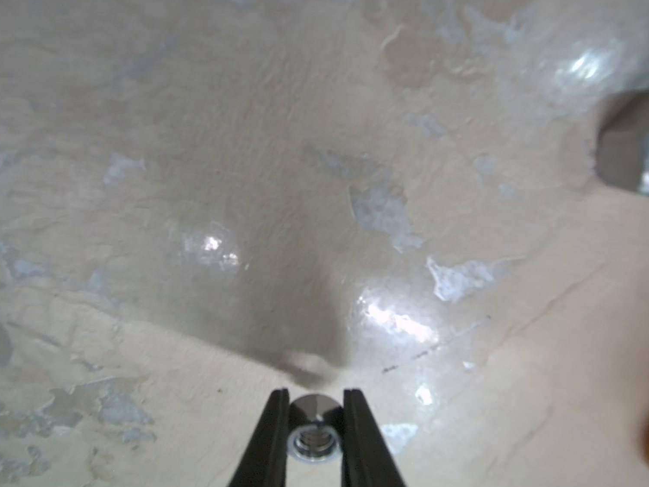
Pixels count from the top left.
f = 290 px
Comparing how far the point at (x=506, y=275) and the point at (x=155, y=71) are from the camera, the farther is the point at (x=506, y=275).
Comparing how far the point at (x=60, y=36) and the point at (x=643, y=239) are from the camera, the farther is the point at (x=643, y=239).
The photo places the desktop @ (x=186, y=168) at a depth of 79 millimetres.
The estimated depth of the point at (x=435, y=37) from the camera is 70 millimetres.
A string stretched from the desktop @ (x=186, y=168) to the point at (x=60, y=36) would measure 39 millimetres.
